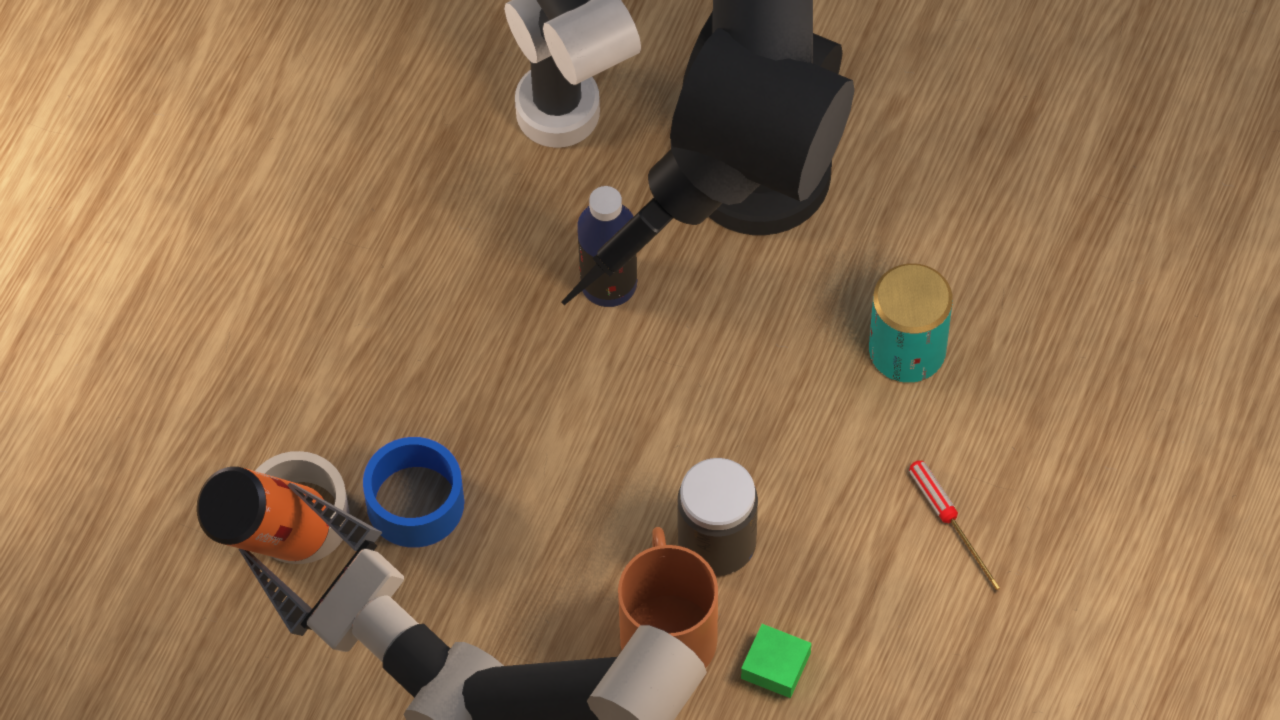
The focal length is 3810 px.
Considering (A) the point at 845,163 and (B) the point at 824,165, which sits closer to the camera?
(B) the point at 824,165

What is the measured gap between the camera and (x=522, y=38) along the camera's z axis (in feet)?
11.88

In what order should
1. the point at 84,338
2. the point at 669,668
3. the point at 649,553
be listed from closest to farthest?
the point at 669,668
the point at 649,553
the point at 84,338

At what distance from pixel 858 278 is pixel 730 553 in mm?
343

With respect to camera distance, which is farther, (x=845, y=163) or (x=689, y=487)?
(x=845, y=163)

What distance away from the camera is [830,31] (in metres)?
3.82

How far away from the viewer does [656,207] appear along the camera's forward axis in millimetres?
3164

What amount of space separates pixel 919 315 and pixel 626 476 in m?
0.32

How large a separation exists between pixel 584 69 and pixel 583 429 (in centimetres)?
35.2

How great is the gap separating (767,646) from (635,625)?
0.484 feet

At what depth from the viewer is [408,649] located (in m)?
3.13

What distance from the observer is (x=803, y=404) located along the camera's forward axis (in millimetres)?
3627

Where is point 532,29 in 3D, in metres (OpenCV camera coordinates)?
(-0.101, -0.311, 3.587)

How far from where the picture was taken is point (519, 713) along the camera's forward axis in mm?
3070

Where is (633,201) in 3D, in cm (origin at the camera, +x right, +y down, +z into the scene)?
(-0.6, -15.5, 373.2)

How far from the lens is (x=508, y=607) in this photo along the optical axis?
11.593ft

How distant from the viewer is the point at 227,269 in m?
3.70
